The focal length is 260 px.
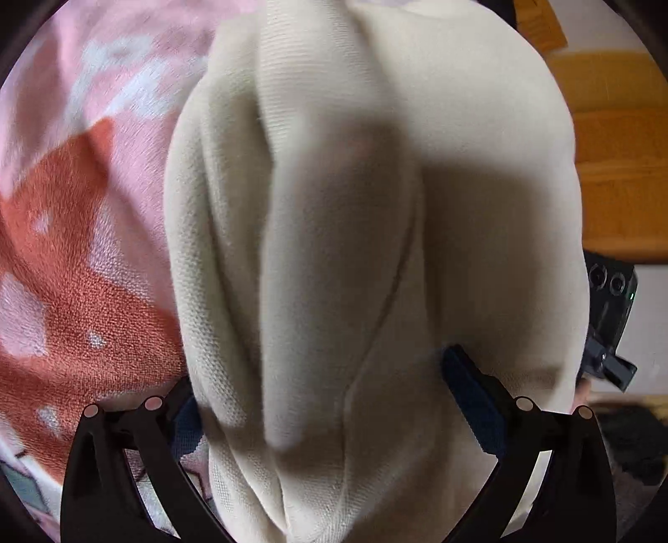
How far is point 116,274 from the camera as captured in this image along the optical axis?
7.1 cm

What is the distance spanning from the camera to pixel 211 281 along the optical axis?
6.4 cm

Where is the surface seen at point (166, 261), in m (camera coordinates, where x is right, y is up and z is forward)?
(-0.061, 0.004, 0.080)

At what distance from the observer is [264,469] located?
2.52 inches

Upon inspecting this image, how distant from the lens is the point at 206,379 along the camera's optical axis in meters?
0.063

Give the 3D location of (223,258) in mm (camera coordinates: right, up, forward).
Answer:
(-30, 4, 66)

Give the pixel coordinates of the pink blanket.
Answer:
(104, 124)

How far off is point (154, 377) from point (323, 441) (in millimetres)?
68

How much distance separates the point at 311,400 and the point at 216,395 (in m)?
0.028

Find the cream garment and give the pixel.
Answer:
(376,250)

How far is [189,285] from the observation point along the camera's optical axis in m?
0.062

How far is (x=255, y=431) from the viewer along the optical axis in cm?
6.6

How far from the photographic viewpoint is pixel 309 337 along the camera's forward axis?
6.3 centimetres

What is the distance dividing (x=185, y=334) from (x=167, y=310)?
2.5 centimetres

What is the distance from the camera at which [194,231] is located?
0.062 metres
